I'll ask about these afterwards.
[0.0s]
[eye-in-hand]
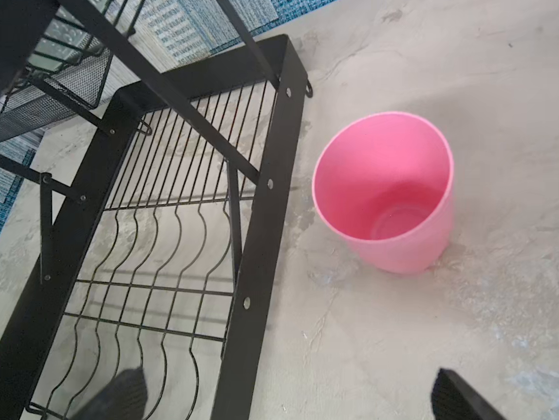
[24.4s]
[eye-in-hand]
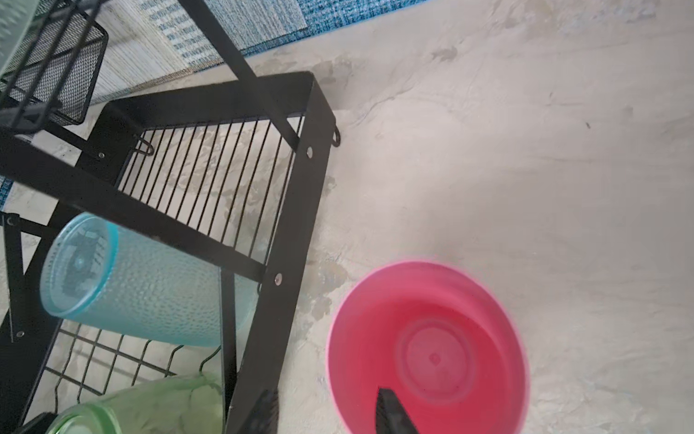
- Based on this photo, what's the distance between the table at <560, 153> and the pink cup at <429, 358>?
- approximately 0.167 meters
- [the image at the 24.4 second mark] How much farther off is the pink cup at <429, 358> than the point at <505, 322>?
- approximately 0.090 meters
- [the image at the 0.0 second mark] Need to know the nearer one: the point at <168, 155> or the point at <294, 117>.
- the point at <294, 117>
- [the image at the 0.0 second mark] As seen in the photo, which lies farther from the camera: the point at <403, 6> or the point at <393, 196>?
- the point at <403, 6>
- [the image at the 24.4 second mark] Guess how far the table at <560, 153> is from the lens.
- approximately 0.238 meters
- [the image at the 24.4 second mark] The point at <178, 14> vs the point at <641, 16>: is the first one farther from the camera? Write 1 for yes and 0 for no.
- 1
